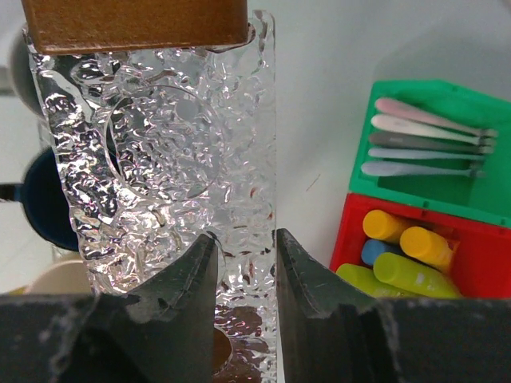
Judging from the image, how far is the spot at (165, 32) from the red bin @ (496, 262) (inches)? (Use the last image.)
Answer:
15.7 inches
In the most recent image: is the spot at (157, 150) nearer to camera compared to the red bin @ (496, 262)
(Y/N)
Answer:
Y
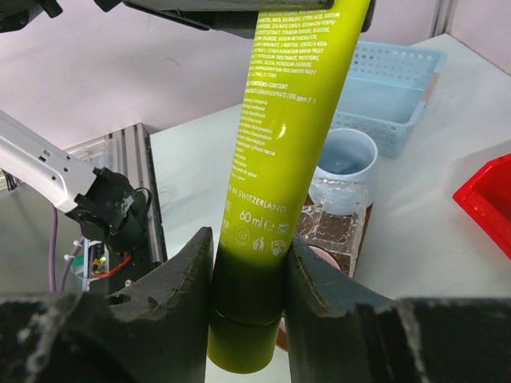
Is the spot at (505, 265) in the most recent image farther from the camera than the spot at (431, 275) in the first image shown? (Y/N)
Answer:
Y
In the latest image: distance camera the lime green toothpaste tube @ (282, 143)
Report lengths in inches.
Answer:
3.8 inches
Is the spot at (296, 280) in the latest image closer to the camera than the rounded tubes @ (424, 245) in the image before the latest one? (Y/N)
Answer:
Y
